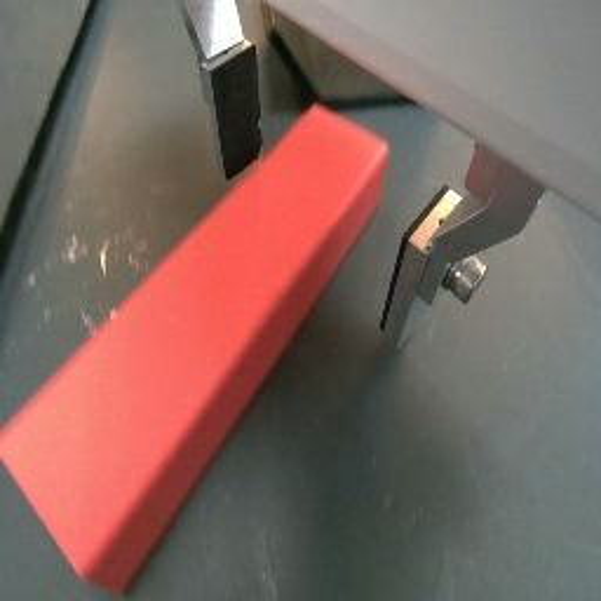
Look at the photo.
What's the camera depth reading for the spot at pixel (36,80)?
~19.5 cm.
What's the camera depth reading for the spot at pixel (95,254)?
~16.0 cm.
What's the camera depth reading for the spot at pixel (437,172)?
~18.8 cm.
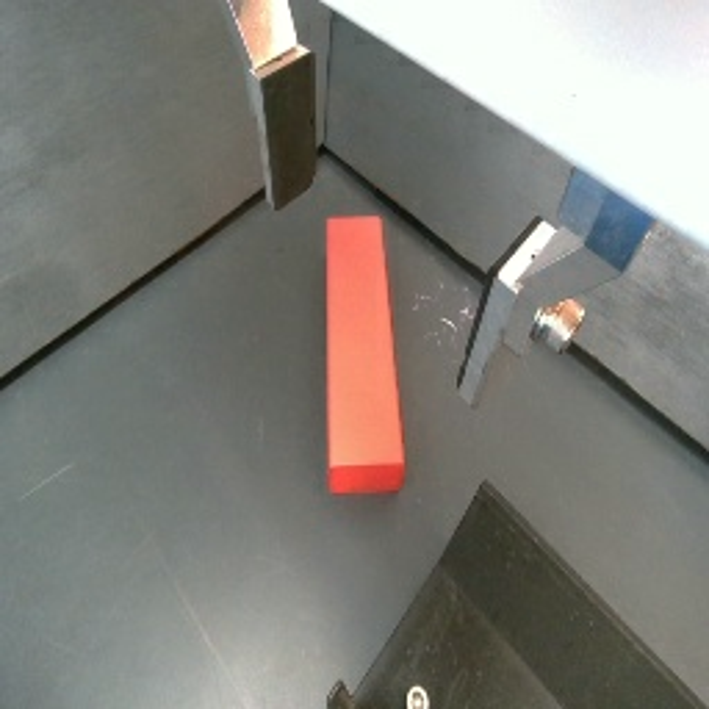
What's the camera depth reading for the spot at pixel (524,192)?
~30.2 cm.
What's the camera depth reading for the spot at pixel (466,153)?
~32.4 cm.
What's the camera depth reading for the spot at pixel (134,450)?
~25.9 cm.
